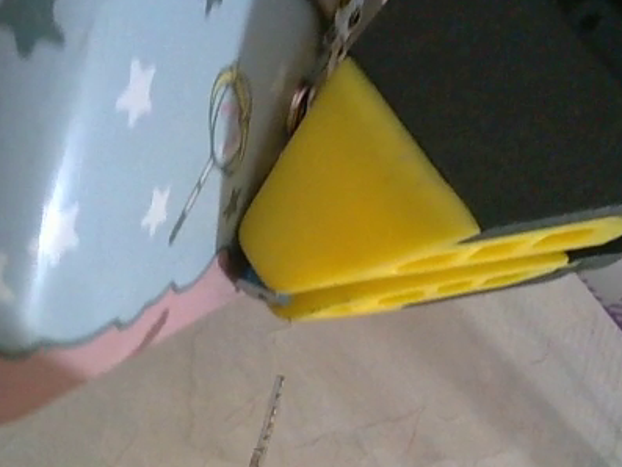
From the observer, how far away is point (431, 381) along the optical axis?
13.27 inches

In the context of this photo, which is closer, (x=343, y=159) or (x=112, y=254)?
(x=112, y=254)

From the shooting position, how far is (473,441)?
1.086 feet

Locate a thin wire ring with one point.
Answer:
(232, 116)

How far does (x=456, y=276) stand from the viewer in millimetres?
126

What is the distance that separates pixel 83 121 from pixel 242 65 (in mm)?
35

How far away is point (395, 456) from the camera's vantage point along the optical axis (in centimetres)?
27.7

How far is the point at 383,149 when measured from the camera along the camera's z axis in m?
0.10

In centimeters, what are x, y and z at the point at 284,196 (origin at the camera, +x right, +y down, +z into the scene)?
(-0.5, -0.6, 11.1)

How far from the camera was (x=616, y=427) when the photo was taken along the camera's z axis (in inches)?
19.08

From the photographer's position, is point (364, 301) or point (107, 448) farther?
point (107, 448)

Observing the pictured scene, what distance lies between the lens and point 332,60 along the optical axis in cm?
12.2

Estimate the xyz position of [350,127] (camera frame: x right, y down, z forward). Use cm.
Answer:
(0.6, -1.7, 10.3)

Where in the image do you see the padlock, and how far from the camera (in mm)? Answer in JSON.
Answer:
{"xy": [234, 270], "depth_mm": 121}

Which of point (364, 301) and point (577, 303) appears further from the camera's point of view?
point (577, 303)

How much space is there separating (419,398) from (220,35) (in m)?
0.27

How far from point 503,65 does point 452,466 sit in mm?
246

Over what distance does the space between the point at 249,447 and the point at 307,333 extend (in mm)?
76

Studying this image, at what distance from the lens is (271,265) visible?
0.12 metres

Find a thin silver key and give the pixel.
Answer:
(267, 430)
